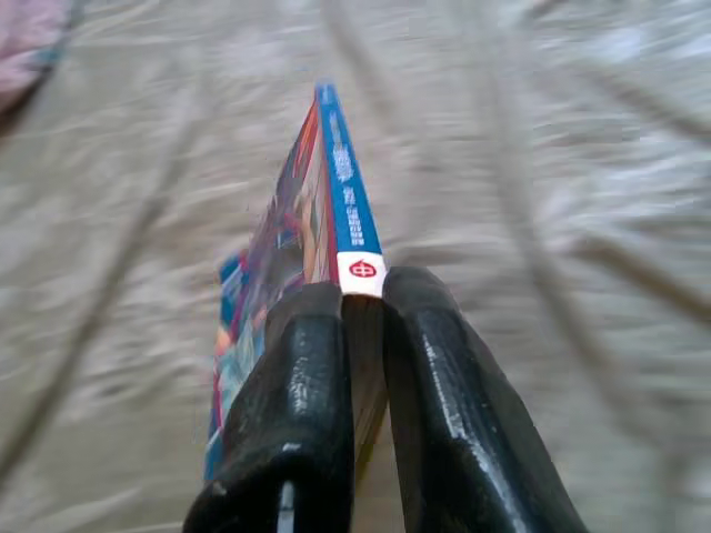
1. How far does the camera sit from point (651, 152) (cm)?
36.9 cm
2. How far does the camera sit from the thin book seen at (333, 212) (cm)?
11.9 cm
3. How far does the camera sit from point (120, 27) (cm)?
53.8 cm
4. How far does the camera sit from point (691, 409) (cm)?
27.6 cm
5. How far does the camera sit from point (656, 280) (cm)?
31.5 cm
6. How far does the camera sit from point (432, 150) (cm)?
39.8 cm
